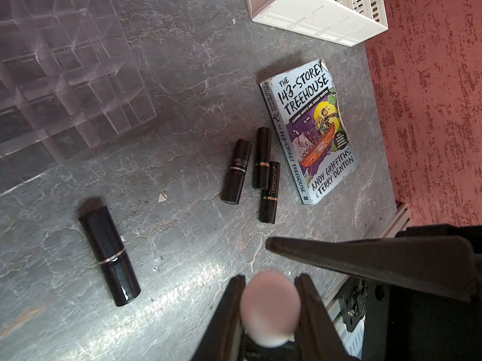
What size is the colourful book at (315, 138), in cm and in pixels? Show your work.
Real size ≈ 19.4 cm
Edge pixels: (291, 70), (333, 188)
Size in pixels = √((333 − 291)² + (188 − 70)²) = 125 px
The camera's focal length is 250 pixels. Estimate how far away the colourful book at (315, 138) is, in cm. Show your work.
Distance = focal length × real size / size in pixels = 250 × 19.4 / 125 = 38.8 cm
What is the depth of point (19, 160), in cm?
18.1
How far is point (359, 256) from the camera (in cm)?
10.1
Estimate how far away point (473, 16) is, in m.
0.555
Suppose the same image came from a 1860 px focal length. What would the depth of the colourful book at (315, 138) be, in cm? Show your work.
Distance = focal length × real size / size in pixels = 1860 × 19.4 / 125 = 288.7 cm
